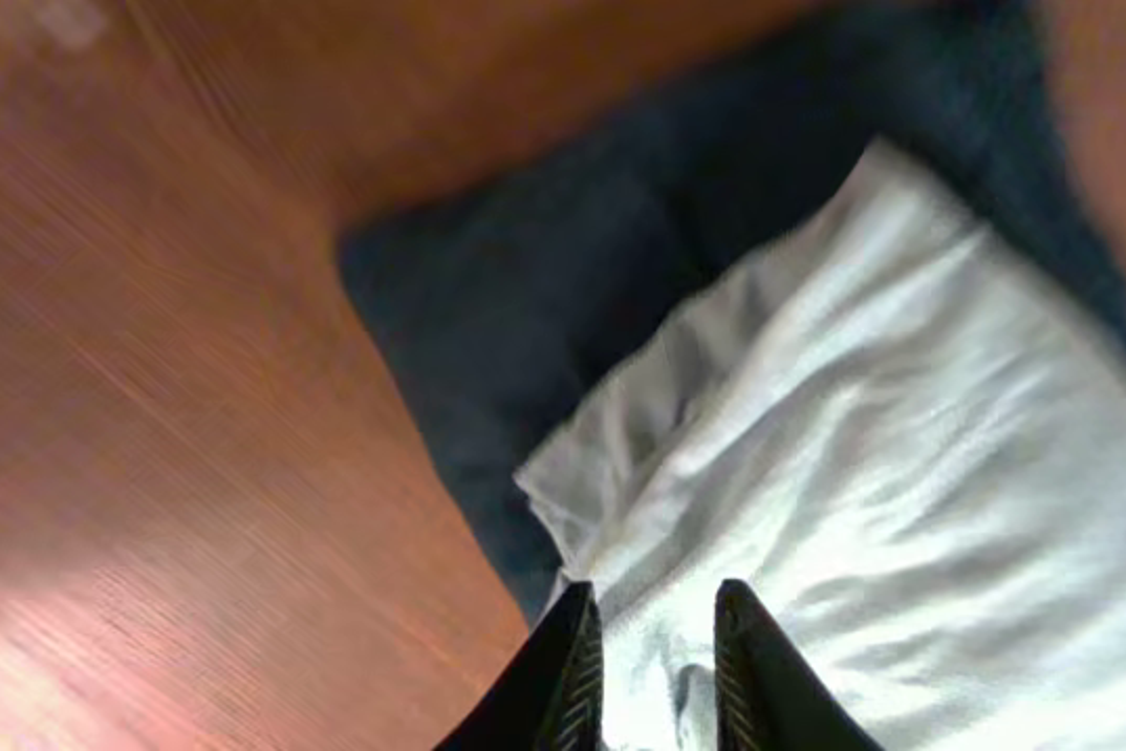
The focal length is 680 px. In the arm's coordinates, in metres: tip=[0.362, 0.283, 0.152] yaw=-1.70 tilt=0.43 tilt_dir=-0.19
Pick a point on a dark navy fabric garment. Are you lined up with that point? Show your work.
Dark navy fabric garment: pixel (516, 282)
Going straight down, the gripper lands at: (649, 451)
Offset right in the image: about -0.045 m
Offset up in the image: about 0.060 m
Image right, in the arm's axes = (cos(yaw), sin(yaw)) = (cos(-1.70), sin(-1.70)) = (-0.129, -0.992)
Image up, in the arm's axes = (-sin(yaw), cos(yaw)) = (0.992, -0.129)
Move = offset right * image right + offset up * image up = -0.045 * (-0.129, -0.992) + 0.060 * (0.992, -0.129) = (0.065, 0.037) m
New position = tip + move = (0.362, 0.283) + (0.065, 0.037) = (0.427, 0.320) m
Distance to move = sqrt(0.065^2 + 0.037^2) = 0.075 m
Lined up (within 0.02 m)? 0.075 >= 0.02, so no
